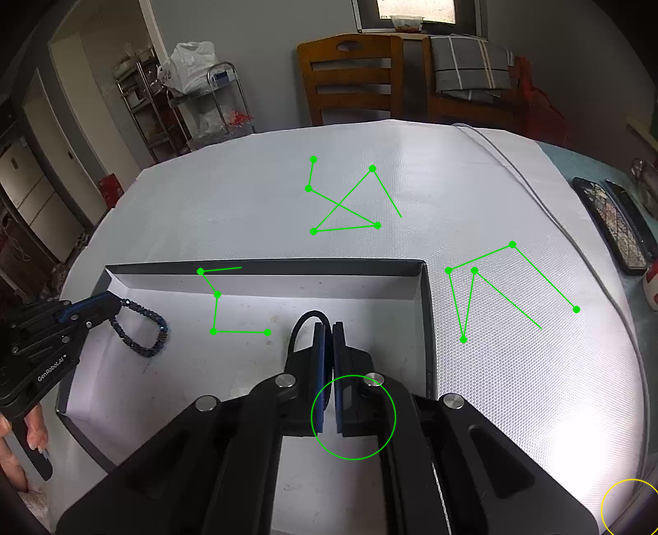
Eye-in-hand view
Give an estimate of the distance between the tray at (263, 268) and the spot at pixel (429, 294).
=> About 10.0 centimeters.
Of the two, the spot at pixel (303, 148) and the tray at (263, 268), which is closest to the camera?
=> The tray at (263, 268).
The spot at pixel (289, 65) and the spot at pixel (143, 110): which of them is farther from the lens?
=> The spot at pixel (143, 110).
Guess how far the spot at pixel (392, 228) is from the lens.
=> About 20.5 centimeters.
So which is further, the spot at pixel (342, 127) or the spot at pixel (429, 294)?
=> The spot at pixel (342, 127).
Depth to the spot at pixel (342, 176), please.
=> About 26.2 centimeters.
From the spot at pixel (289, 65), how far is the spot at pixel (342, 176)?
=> About 93.6 centimeters.
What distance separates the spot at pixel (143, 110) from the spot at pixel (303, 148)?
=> About 235.3 centimeters.
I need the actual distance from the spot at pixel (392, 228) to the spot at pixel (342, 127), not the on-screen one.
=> About 23.4 centimeters.
